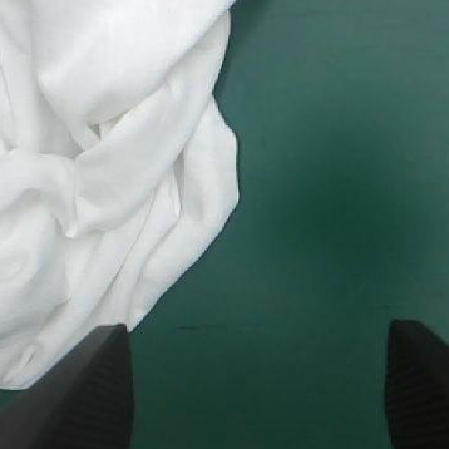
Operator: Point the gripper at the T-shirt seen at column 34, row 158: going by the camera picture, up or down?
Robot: Up
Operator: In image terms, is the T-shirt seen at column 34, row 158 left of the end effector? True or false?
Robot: True
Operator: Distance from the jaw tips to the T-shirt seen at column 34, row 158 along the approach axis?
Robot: 0.107m
